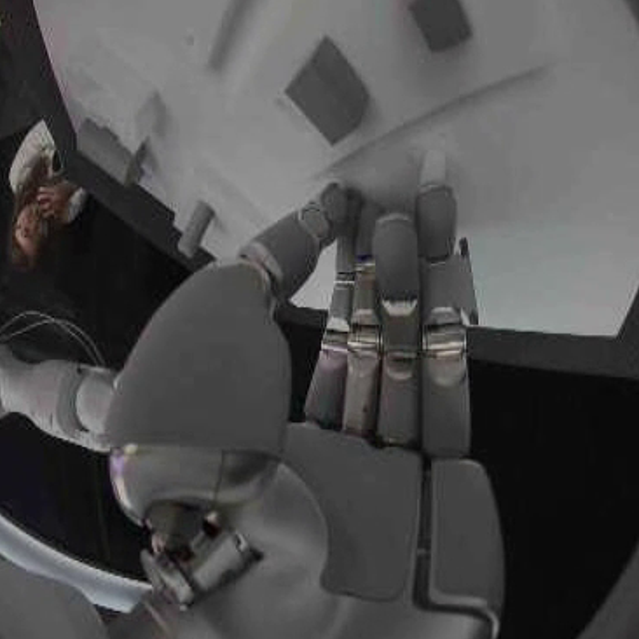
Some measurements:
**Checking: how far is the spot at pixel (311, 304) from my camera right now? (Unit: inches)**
About 14.1 inches.

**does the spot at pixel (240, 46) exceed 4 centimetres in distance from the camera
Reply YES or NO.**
YES.

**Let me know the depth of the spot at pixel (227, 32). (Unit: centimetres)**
About 5.6 centimetres.

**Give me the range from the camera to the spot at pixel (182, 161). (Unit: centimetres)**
About 14.7 centimetres.

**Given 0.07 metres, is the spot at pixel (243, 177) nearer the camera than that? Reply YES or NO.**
NO.

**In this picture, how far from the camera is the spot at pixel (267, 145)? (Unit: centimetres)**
About 10.7 centimetres.

